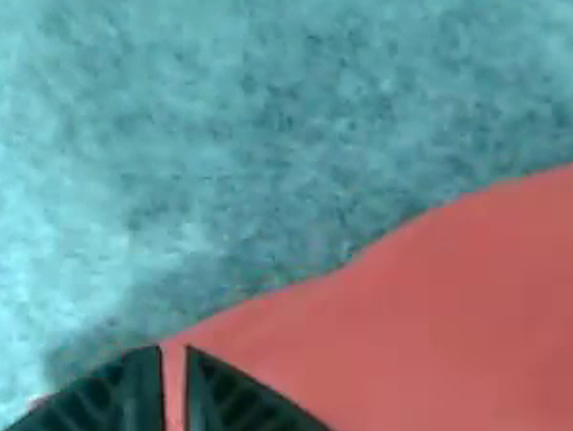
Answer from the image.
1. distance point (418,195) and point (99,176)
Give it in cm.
Roughly 5 centimeters in a straight line.
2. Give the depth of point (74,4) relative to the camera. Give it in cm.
I'd say 13 centimeters.
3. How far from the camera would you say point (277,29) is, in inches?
5 inches or so.
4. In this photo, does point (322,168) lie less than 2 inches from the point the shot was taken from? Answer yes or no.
No
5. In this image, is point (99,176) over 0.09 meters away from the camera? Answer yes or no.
Yes
